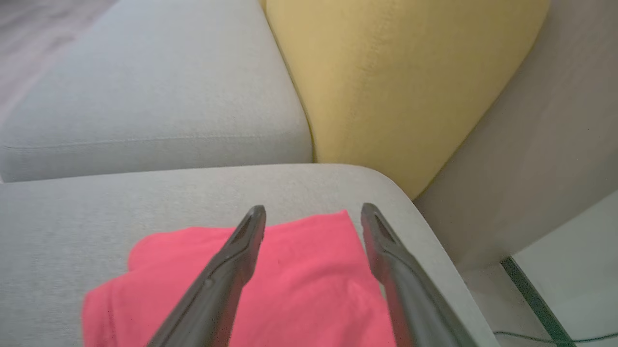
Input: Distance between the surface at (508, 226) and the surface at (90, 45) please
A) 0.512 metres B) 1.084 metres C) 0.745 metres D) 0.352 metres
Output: B
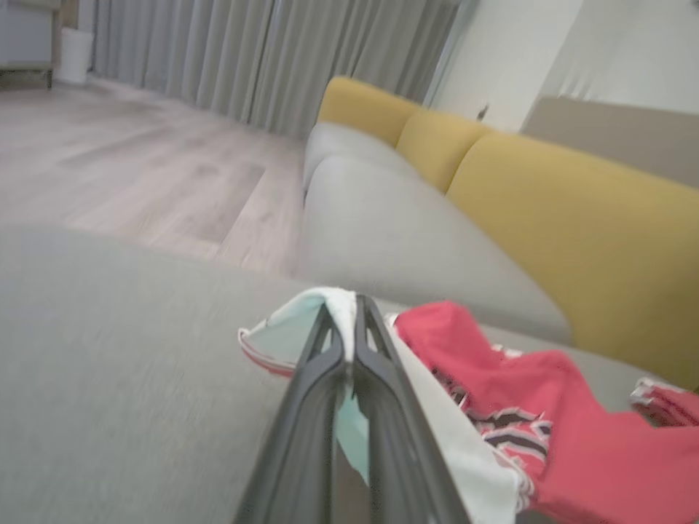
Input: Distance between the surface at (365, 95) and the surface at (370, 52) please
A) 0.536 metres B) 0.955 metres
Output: B
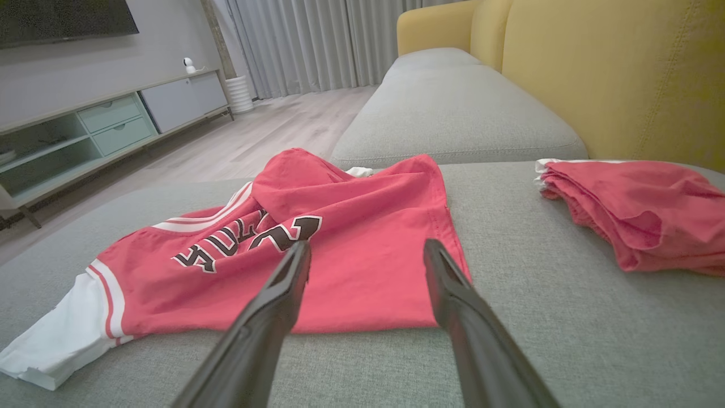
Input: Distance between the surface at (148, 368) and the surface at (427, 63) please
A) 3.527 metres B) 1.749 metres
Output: B
